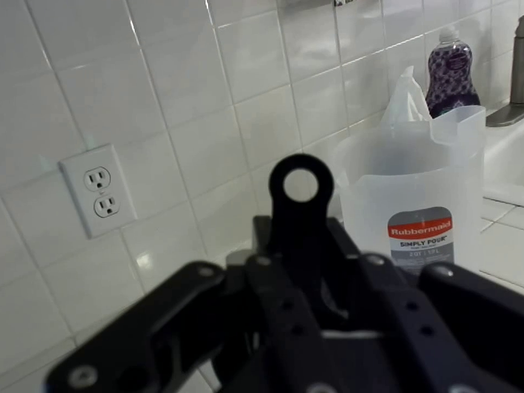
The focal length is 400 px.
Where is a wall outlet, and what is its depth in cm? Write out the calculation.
Position in the image: (91, 171)
Edge pixels: (85, 153), (114, 228)
Size in pixels = sqrt((114 - 85)^2 + (228 - 153)^2) = 80 px
Real size: about 11.1 cm
Distance = focal length * real size / size in pixels = 400 * 11.1 / 80 = 55.5 cm
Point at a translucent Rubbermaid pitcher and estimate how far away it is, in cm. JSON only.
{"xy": [385, 184], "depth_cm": 31.9}
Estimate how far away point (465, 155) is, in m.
0.32
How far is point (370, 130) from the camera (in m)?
0.42
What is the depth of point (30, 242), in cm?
50.1
